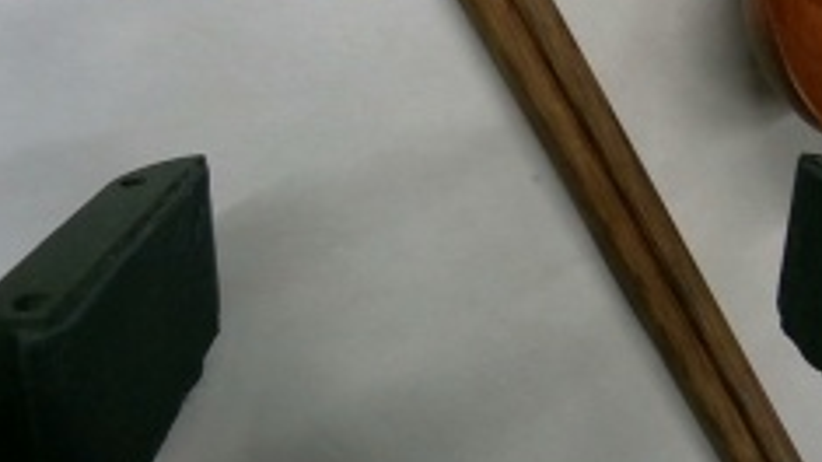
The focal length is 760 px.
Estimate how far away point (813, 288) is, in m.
0.092
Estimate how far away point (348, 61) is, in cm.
12.4
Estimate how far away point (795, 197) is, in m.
0.093
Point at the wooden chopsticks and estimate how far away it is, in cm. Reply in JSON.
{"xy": [557, 99], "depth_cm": 12.8}
